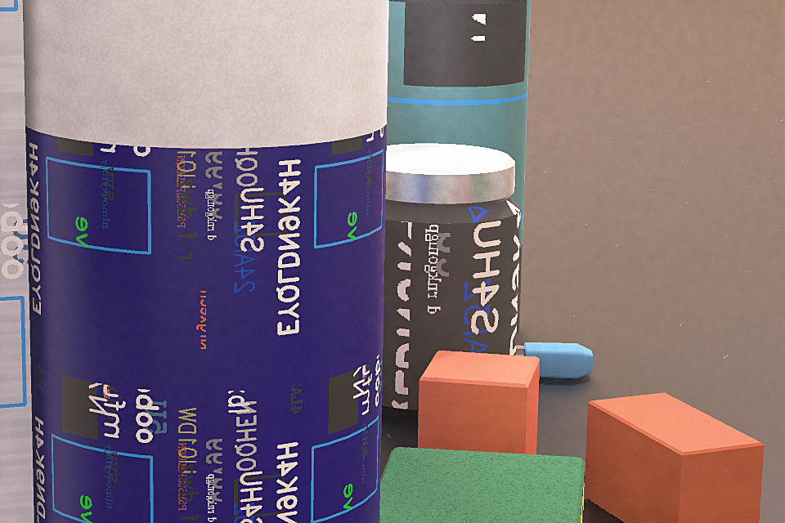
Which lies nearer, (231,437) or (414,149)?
(231,437)

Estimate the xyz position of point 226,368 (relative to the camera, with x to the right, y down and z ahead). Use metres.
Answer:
(-0.038, 0.024, 0.450)

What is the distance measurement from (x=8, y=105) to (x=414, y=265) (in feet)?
1.012

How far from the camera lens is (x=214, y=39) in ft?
1.421

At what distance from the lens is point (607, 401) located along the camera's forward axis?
2.204ft

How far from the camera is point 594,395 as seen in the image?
802mm

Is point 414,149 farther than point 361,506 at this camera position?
Yes

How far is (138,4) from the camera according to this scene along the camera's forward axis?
0.432 meters

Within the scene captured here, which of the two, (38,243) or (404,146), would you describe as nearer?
(38,243)

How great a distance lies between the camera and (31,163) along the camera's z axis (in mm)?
462

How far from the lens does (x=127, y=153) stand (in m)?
0.440

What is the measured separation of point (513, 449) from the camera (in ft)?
2.250

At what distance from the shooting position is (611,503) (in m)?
0.663

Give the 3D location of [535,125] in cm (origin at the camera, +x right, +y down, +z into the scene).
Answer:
(10.7, -10.2, 149.5)

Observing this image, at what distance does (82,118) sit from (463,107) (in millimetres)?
414

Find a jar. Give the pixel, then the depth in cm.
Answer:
[446, 261], 74.4 cm

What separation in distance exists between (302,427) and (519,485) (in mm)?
154
